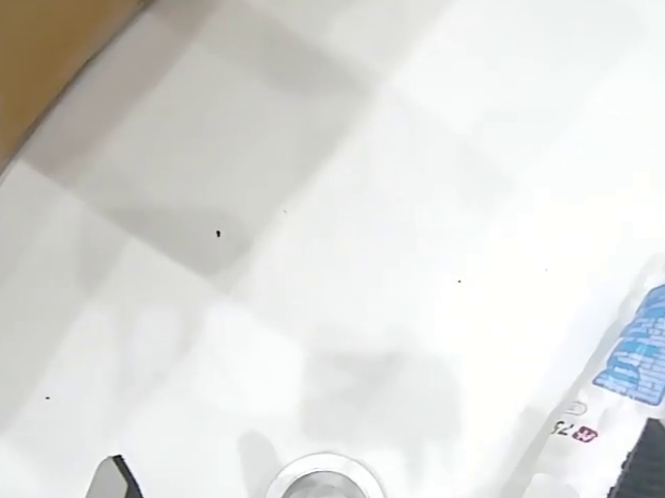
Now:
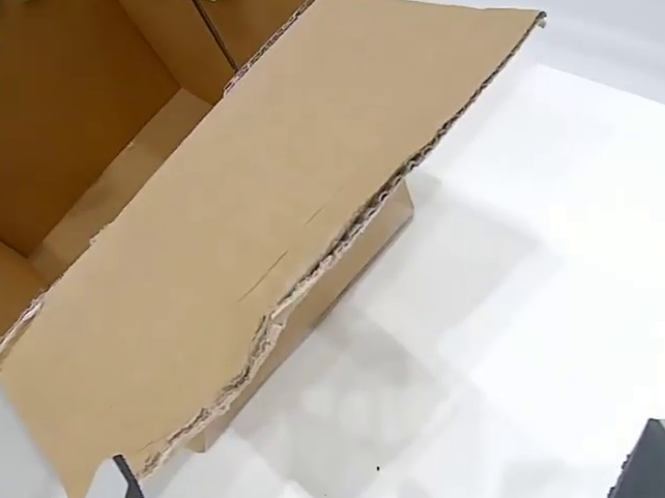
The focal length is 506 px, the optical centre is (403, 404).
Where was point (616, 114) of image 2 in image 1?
out of view
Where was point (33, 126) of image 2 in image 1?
out of view
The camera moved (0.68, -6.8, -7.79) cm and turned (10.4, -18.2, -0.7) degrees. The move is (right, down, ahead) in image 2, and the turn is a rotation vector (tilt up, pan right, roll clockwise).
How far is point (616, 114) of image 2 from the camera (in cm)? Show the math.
Same point in image 1: out of view, so can't triangulate
Depth ≈ 33.9 cm
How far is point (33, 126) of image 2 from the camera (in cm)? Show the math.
Same point in image 1: out of view, so can't triangulate
Depth ≈ 40.5 cm
